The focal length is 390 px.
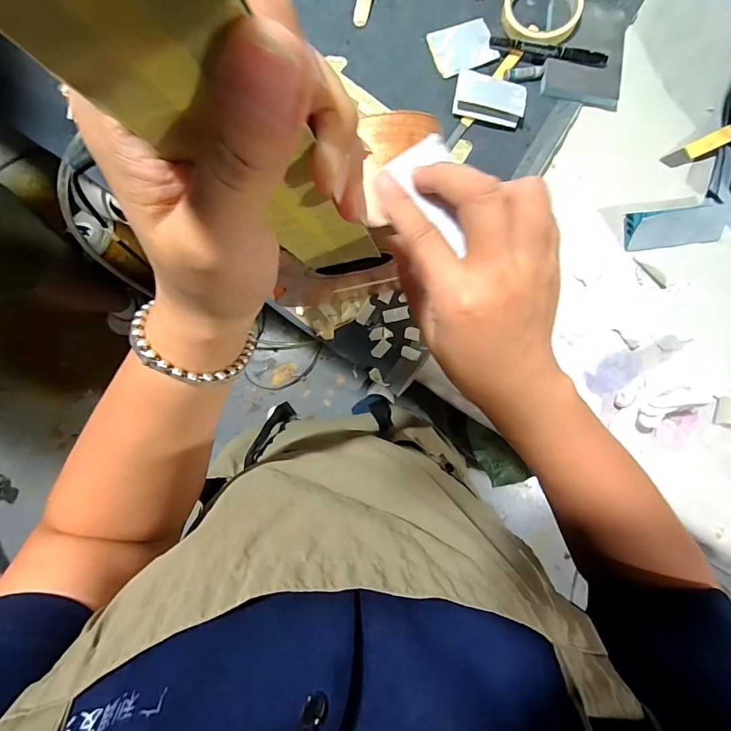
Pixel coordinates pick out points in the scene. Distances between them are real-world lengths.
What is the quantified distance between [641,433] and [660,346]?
0.117m

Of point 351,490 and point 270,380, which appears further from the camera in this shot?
point 270,380

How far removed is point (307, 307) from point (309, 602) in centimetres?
38.4

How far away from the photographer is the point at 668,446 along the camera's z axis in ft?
1.677

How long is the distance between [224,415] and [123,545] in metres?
1.061

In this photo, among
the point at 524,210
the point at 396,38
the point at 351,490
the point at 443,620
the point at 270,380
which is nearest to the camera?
the point at 443,620

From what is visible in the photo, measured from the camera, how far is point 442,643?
152 mm

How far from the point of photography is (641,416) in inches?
19.19

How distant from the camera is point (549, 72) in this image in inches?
19.18

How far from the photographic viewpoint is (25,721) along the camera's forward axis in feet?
0.435

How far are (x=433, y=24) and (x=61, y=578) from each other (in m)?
0.650

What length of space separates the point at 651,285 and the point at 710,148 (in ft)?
0.627

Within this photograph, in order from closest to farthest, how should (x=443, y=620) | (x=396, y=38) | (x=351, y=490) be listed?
(x=443, y=620), (x=351, y=490), (x=396, y=38)

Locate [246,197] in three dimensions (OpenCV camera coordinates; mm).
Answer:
(-29, -41, 95)

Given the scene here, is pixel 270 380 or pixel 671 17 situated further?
pixel 270 380

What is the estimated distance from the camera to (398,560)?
175mm

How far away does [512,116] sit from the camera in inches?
19.01

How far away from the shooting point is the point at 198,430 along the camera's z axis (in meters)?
0.211

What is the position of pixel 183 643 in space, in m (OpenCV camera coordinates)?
(-0.066, 0.101, 0.141)

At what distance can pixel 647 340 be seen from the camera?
51.3 cm

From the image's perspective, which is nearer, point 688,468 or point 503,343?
point 503,343

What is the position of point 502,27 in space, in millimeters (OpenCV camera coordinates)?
(171, -422, 485)

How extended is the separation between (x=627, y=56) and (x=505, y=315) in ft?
1.845
